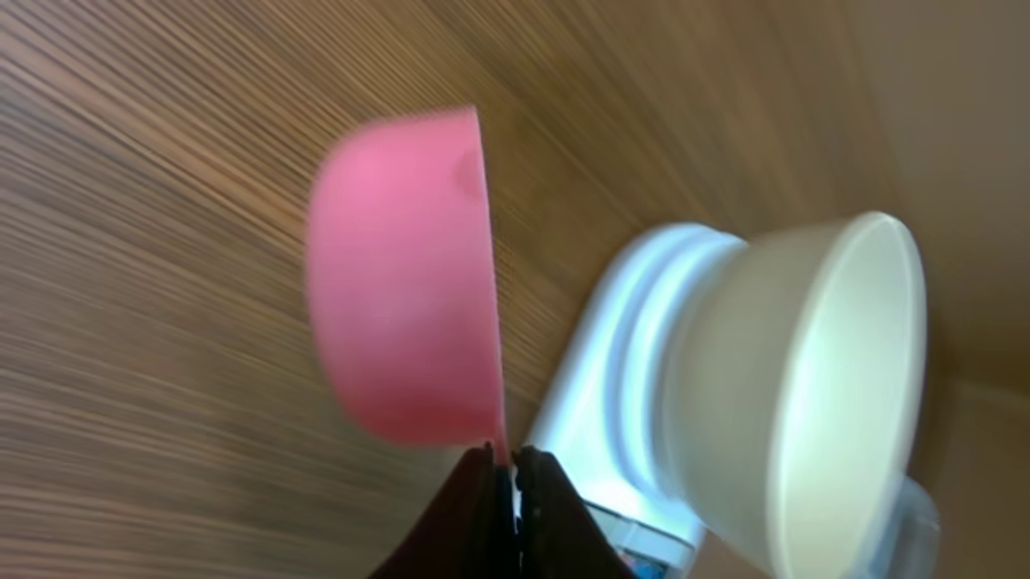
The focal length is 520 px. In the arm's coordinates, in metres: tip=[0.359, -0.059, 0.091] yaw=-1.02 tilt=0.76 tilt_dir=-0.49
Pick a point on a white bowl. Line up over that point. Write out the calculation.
White bowl: at (792, 388)
Going straight down, the gripper lands at: (314, 364)
Error right in the image ~ 0.123 m
Error up in the image ~ -0.005 m
Image right, in the arm's axes = (cos(yaw), sin(yaw)) = (cos(-1.02), sin(-1.02)) = (0.523, -0.852)
Image up, in the arm's axes = (-sin(yaw), cos(yaw)) = (0.852, 0.523)
Move = error right * image right + error up * image up = 0.123 * (0.523, -0.852) + (-0.005) * (0.852, 0.523) = (0.060, -0.107) m
Target = tip + move = (0.359, -0.059) + (0.060, -0.107) = (0.419, -0.166) m
Distance to move = sqrt(0.060**2 + (-0.107)**2) = 0.123 m
Lined up before the move (within 0.02 m)? 0.123 >= 0.02, so no
